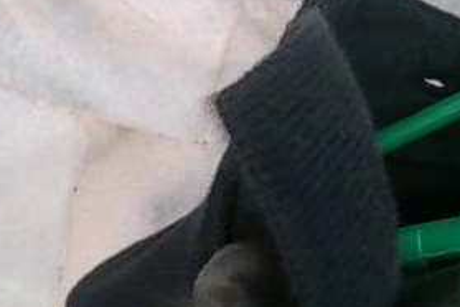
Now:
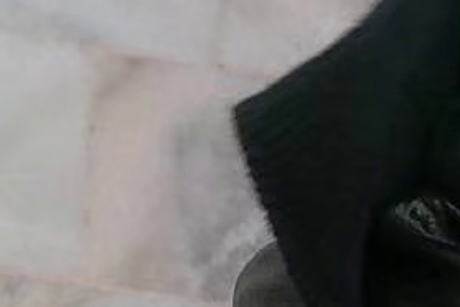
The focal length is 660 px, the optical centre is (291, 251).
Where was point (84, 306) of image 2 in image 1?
out of view
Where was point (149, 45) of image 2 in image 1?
[138, 116]
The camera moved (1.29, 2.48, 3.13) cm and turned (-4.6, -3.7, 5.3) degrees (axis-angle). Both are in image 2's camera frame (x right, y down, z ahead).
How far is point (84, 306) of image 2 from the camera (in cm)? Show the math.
Match in image 1: out of view, so can't triangulate
Estimated depth ≈ 66.9 cm
